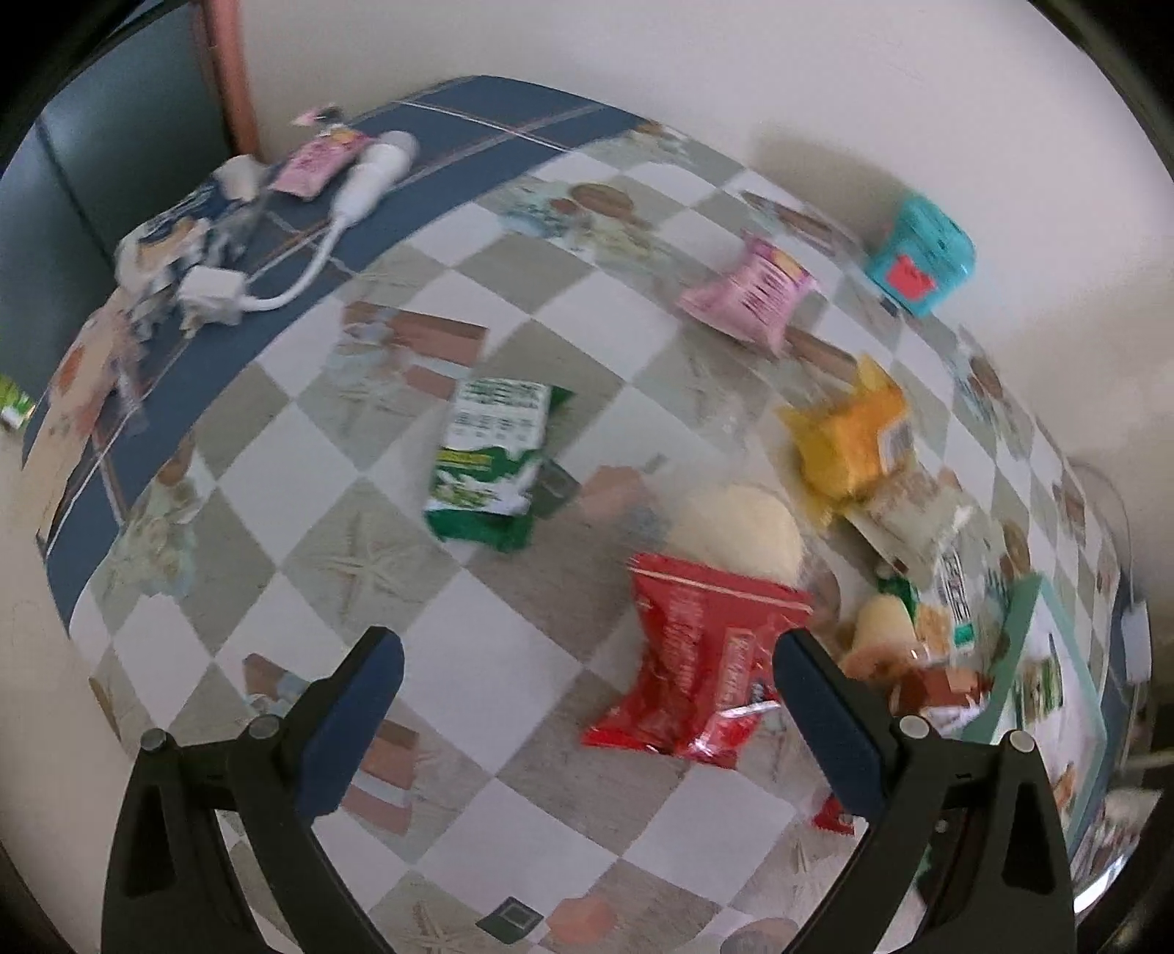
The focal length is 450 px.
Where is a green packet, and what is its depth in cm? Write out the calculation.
Location: (491, 455)
Opposite edges: (473, 540), (515, 380)
Span in the image = sqrt((515 - 473)^2 + (540 - 380)^2) = 165 px
Actual span: about 7.2 cm
Distance = focal length * actual span / span in the image = 450 * 7.2 / 165 = 19.6 cm
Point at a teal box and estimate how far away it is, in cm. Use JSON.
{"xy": [927, 256], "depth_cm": 24.4}
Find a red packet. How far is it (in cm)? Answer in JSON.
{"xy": [698, 700], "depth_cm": 14.2}
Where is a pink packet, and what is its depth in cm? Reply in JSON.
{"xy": [752, 303], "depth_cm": 22.0}
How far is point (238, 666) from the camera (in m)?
0.15
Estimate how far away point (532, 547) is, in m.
0.19
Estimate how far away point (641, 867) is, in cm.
15.0
